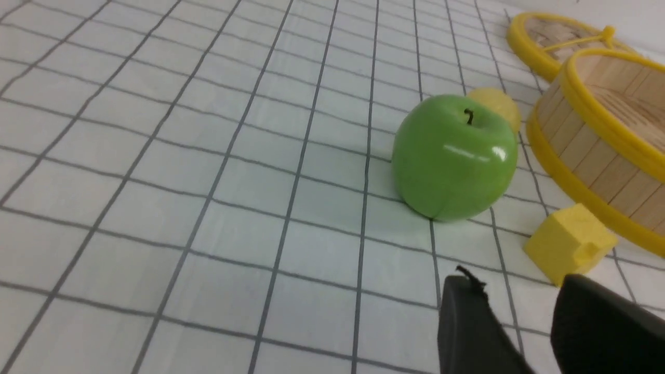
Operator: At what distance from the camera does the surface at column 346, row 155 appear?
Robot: 13.5 inches
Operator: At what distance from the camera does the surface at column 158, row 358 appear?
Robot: 8.1 inches
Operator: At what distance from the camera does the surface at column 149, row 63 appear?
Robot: 14.1 inches
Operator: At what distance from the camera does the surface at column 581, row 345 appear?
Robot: 4.1 inches
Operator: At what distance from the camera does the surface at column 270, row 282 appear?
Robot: 9.8 inches
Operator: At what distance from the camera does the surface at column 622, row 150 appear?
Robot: 13.5 inches
